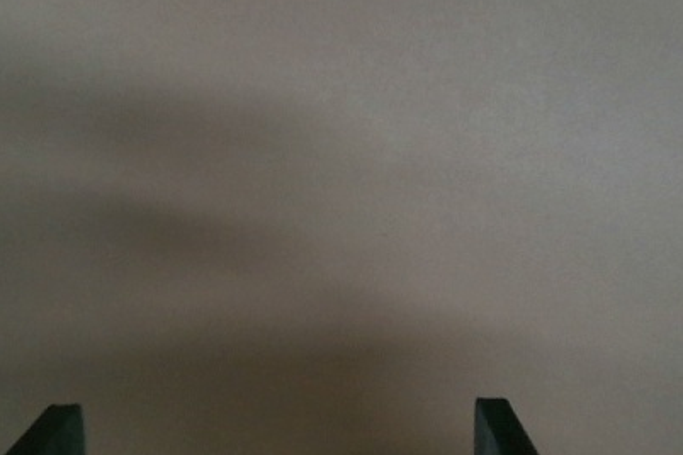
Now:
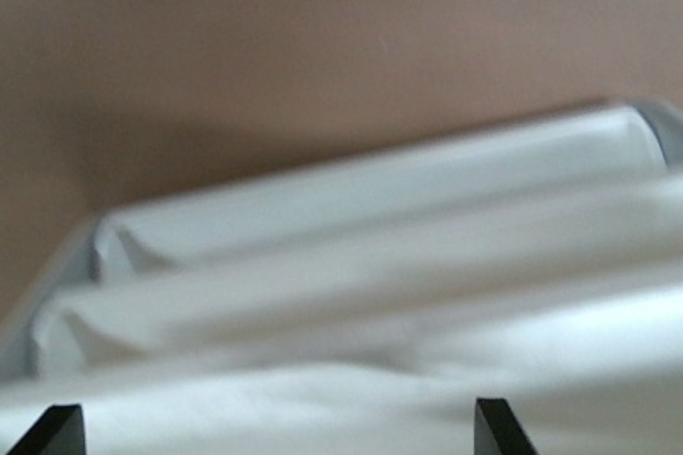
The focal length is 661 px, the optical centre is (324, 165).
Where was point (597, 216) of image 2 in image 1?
out of view
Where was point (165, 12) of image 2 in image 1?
out of view
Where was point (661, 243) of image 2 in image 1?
out of view
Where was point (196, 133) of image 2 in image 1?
out of view
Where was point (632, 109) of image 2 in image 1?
out of view
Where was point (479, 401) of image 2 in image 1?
on the gripper
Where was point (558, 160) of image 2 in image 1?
out of view
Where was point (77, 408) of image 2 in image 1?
on the gripper
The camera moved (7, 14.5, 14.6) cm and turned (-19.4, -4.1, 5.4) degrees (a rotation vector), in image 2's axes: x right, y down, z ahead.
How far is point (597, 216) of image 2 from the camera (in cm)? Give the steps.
Match in image 1: out of view, so can't triangulate
Depth by eye ≈ 22.8 cm
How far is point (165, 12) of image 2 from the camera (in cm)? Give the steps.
Match in image 1: out of view, so can't triangulate
Depth by eye ≈ 28.9 cm
